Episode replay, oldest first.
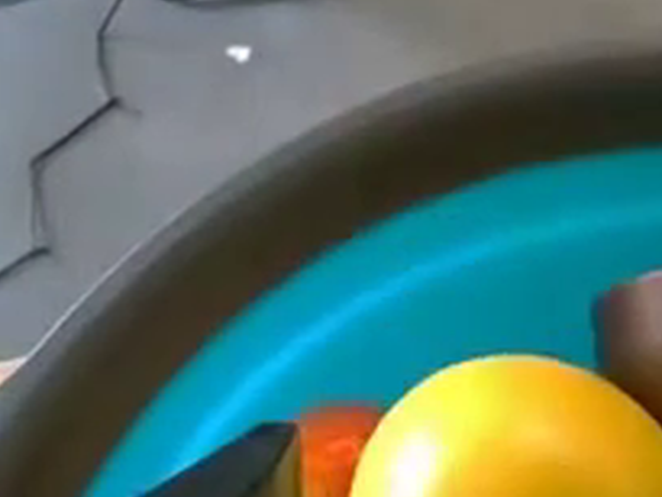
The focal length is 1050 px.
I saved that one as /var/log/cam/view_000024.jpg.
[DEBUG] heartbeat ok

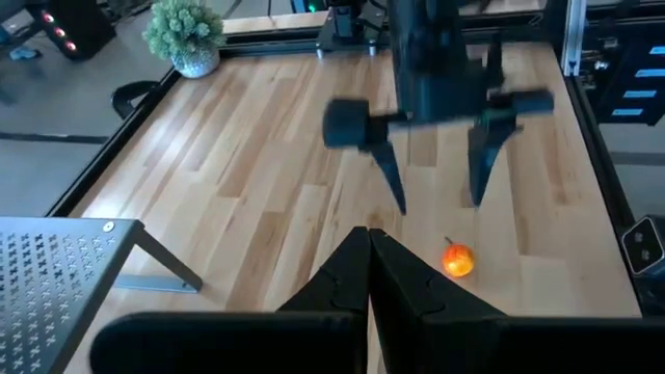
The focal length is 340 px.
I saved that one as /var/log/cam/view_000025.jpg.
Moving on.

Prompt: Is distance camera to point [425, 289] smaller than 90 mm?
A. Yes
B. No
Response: A.

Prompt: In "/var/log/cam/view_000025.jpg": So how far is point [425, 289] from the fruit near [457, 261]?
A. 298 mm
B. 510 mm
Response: A.

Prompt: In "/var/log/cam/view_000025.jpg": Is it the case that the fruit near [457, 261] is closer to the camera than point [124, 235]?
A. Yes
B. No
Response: B.

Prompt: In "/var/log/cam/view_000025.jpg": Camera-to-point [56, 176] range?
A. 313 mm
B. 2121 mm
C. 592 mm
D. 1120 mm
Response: B.

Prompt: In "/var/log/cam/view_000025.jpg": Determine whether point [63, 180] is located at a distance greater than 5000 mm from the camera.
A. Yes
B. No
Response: B.

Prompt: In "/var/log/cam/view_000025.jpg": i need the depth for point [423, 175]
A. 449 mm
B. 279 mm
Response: A.

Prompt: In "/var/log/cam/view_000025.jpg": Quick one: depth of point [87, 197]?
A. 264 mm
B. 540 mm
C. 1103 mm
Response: B.

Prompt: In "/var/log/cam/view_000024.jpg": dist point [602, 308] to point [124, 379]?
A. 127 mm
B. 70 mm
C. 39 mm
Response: B.

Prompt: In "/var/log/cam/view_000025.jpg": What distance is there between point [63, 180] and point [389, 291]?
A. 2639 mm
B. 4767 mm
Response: A.

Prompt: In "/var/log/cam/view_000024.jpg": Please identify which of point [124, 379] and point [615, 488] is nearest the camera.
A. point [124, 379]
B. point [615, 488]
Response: B.

